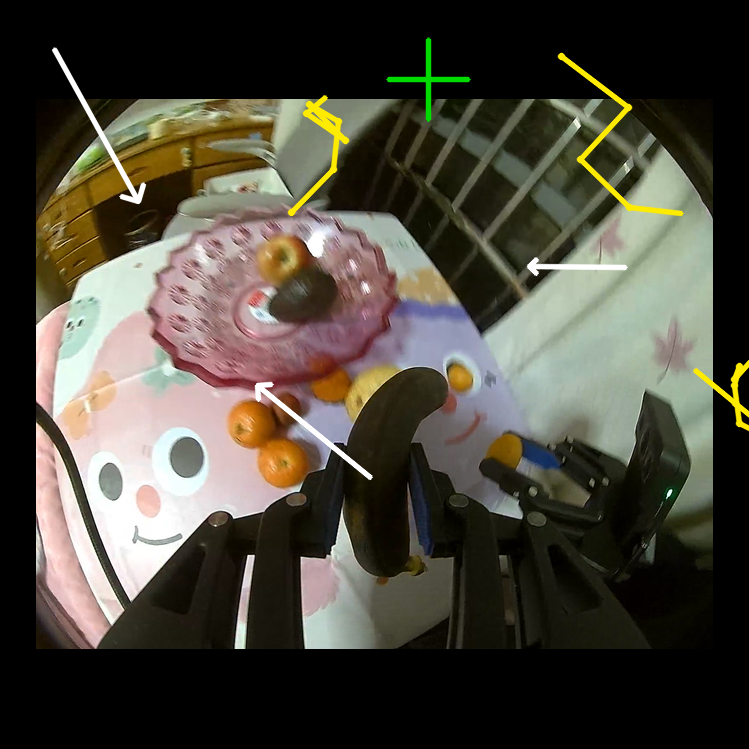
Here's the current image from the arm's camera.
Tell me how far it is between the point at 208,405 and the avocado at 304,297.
They're about 6.2 inches apart.
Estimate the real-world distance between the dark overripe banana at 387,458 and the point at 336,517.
Roughly 1.2 inches in a straight line.
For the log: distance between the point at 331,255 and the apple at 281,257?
3.2 inches
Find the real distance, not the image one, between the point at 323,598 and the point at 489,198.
The distance is about 27.7 inches.
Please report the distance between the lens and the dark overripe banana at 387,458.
The depth is 4.0 inches.
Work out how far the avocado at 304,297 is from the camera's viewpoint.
It's 10.7 inches away.
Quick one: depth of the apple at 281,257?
Maybe 10.8 inches.
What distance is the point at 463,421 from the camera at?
Roughly 13.0 inches.
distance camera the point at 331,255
It's 12.9 inches away.
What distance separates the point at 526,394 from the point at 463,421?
~5.2 inches
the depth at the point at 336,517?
About 3.3 inches from the camera.
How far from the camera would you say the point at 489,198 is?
15.7 inches, roughly.
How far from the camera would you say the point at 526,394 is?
The depth is 14.3 inches.
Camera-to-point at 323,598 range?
About 7.7 inches.
